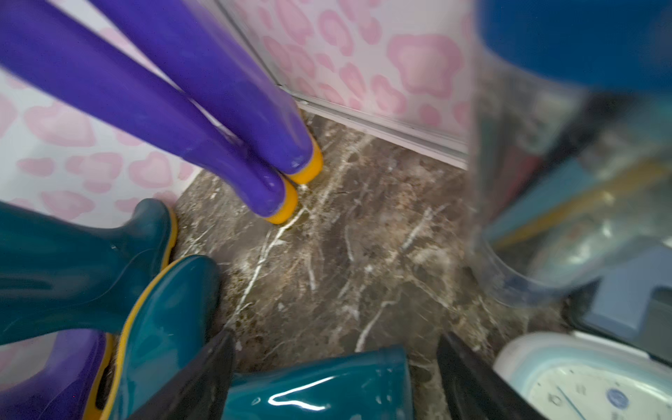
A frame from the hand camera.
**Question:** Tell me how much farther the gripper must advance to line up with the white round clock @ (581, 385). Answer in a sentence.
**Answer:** Along the tool axis, the white round clock @ (581, 385) sits beyond the tool tip by 1.5 cm.

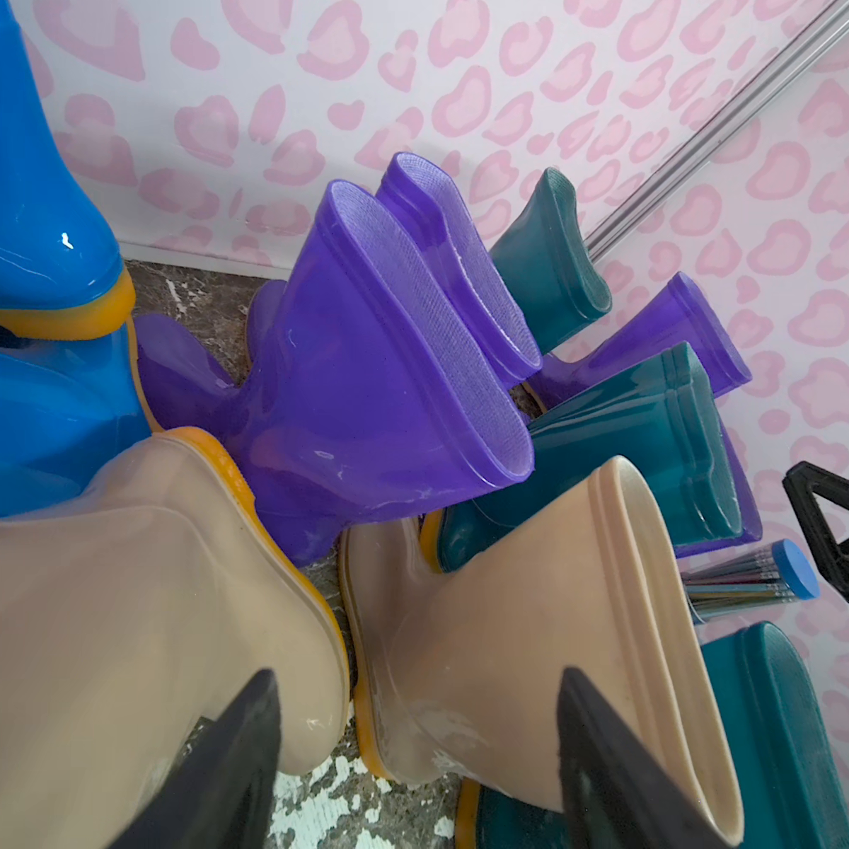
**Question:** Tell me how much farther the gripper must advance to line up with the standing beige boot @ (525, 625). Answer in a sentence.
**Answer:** Along the tool axis, the standing beige boot @ (525, 625) sits beyond the tool tip by 13.3 cm.

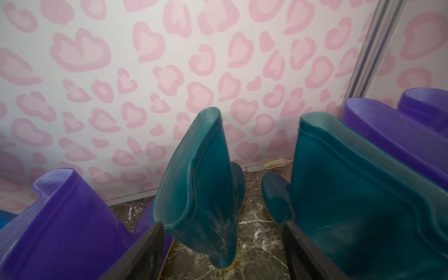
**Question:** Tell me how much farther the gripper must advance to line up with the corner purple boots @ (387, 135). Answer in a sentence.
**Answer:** Along the tool axis, the corner purple boots @ (387, 135) sits beyond the tool tip by 8.9 cm.

